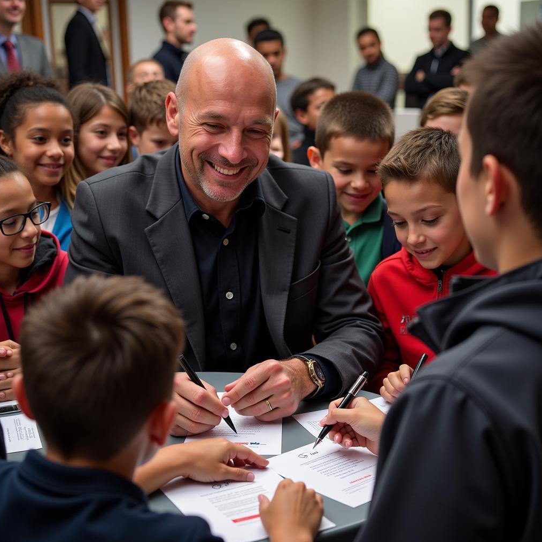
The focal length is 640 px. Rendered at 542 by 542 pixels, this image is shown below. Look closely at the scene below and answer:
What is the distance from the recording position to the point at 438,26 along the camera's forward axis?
734cm

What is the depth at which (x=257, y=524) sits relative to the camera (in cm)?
110

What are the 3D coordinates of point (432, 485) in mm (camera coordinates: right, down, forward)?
(199, 265, 790)

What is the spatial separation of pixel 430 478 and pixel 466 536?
0.08 metres

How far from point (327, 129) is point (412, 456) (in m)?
2.14

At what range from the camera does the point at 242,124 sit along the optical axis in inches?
73.4

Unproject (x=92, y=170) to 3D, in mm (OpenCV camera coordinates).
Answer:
(-929, -521, 3320)

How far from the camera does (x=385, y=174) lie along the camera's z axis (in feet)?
6.79

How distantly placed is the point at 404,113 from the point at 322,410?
5.37m

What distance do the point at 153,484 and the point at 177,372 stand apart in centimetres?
44

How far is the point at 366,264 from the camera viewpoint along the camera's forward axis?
8.65 feet

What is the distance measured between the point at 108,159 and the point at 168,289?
1.65m

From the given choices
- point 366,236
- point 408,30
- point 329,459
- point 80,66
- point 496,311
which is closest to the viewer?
point 496,311

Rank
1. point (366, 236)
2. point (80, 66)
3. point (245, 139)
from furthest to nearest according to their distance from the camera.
point (80, 66), point (366, 236), point (245, 139)

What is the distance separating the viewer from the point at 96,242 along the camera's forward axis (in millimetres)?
1885

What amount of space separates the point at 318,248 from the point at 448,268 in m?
0.43

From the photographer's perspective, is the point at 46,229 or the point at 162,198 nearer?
the point at 162,198

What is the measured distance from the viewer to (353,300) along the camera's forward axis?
6.65 feet

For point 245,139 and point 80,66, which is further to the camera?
point 80,66

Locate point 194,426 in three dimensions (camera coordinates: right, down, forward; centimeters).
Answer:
(-17, 34, 142)

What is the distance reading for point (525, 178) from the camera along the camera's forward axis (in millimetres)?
845

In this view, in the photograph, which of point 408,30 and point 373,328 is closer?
point 373,328

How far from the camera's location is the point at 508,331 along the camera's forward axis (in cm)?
79
